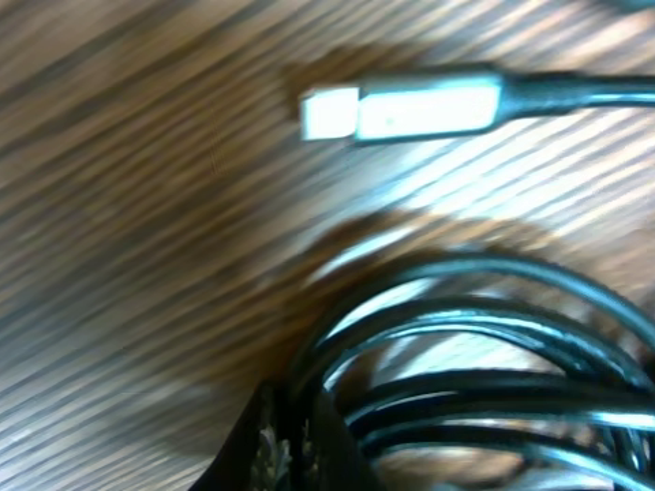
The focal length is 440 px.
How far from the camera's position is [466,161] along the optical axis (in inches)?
3.01

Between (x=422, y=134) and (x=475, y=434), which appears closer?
(x=422, y=134)

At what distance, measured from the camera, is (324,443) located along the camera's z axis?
66 mm

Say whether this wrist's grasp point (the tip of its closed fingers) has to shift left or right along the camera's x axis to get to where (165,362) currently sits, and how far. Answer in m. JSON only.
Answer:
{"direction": "left", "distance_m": 0.025}

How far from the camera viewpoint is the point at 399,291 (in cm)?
8.5

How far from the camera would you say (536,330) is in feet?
0.290

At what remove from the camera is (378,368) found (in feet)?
0.303

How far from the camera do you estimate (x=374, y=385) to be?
9.4 centimetres

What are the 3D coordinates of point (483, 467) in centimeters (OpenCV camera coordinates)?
(3.9, 5.6, 11.4)

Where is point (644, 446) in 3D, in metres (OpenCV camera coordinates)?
(0.072, 0.046, 0.106)

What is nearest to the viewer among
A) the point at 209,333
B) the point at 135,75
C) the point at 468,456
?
the point at 135,75

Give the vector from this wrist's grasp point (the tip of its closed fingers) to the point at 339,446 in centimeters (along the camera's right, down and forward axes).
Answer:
(0.9, -0.4, -3.0)

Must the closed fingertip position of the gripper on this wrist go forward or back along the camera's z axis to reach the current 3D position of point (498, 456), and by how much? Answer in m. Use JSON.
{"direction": "forward", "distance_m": 0.018}

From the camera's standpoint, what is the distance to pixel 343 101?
0.064 m

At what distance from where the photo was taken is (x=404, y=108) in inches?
2.57

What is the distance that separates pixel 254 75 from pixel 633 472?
11.8 cm

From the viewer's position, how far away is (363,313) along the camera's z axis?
0.279 feet

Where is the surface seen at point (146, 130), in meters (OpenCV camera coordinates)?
(-0.028, -0.018, 0.066)

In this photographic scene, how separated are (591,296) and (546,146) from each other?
3.1 cm

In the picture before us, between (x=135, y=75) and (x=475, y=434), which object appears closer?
(x=135, y=75)

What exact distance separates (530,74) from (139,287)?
7.4 centimetres

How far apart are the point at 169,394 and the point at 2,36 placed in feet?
0.227

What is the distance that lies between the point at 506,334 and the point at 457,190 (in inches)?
1.26

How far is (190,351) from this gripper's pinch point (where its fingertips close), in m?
0.025

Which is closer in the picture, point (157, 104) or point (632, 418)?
point (157, 104)

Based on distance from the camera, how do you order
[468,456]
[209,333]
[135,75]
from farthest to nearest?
[468,456]
[209,333]
[135,75]
